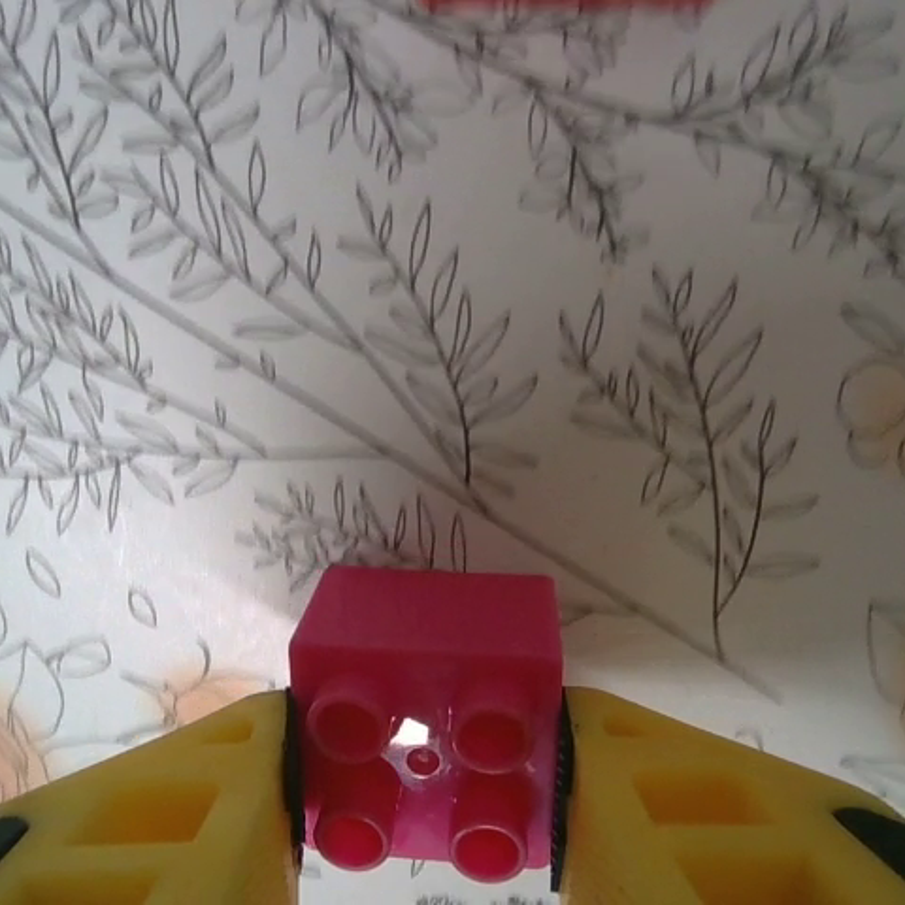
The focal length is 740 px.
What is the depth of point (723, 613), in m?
0.098
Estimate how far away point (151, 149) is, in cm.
8.8
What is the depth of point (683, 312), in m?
0.087
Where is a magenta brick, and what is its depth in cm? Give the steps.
Location: (423, 641)
Endpoints: (417, 857), (431, 571)
Apparent size = √((431 − 417)² + (857 − 571)²) = 286 px
Actual size ≈ 3.5 cm
Depth = focal length × actual size / apparent size = 740 × 3.5 / 286 = 9.1 cm
